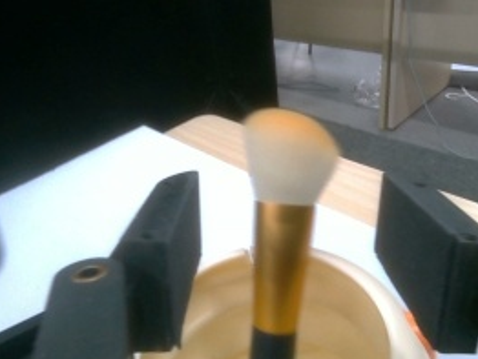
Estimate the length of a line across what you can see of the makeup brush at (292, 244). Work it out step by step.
Real span ≈ 8.4 cm
Endpoints: (291, 111), (294, 352)
Span in pixels = sqrt((294 - 291)^2 + (352 - 111)^2) = 241 px
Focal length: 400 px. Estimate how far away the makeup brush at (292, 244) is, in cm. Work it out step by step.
Distance = focal length * real span / span in pixels = 400 * 8.4 / 241 = 13.9 cm
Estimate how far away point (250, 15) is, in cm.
113.9
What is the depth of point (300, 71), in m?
2.384
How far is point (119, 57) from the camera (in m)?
0.851
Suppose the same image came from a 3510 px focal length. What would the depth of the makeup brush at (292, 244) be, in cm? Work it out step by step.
Distance = focal length * real span / span in pixels = 3510 * 8.4 / 241 = 122.3 cm
